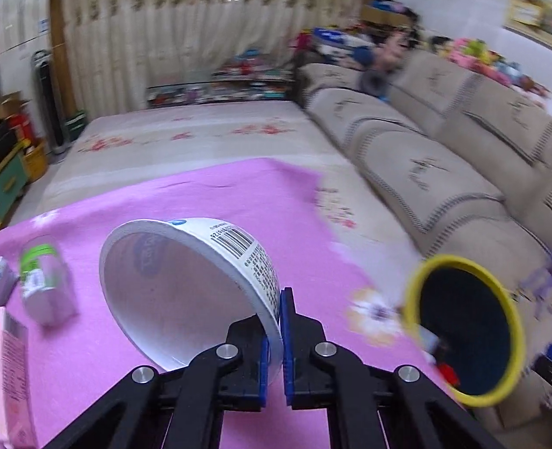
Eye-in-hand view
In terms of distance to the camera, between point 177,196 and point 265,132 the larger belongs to point 265,132.
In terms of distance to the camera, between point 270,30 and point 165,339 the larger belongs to point 270,30.
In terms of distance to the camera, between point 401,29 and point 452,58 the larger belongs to point 401,29.
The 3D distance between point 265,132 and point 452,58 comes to 146 centimetres.
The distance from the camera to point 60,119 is 151 centimetres.
